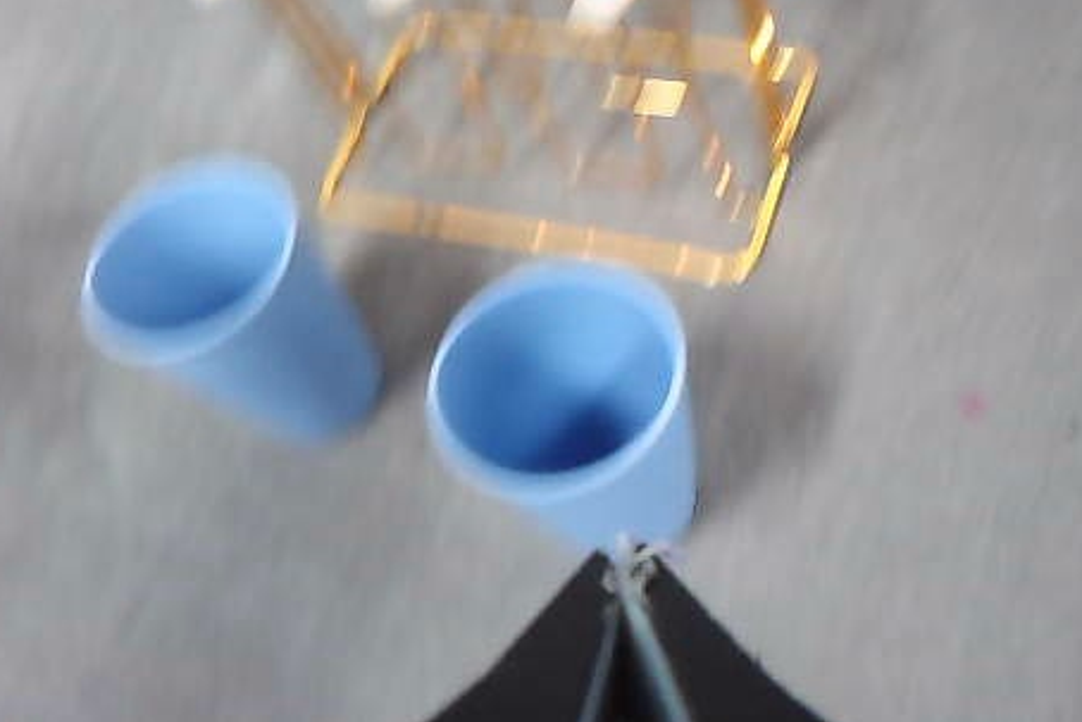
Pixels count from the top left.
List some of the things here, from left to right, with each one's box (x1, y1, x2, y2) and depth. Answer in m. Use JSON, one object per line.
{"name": "blue plastic cup", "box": [81, 157, 381, 443], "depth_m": 0.451}
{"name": "blue plastic cup", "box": [427, 262, 696, 550], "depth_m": 0.416}

